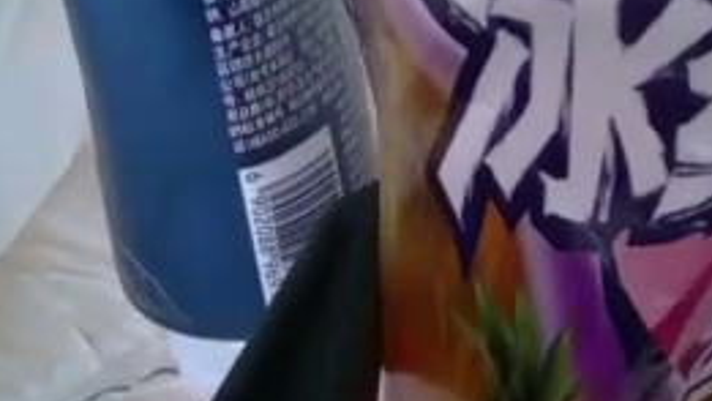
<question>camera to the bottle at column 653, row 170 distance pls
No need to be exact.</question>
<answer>0.07 m.</answer>
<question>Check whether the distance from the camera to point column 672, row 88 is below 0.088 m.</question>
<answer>Yes</answer>
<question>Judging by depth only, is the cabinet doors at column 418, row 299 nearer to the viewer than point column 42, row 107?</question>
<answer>No cabinet doors in view, so I can't say.</answer>
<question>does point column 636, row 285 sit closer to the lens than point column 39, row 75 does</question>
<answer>Yes</answer>
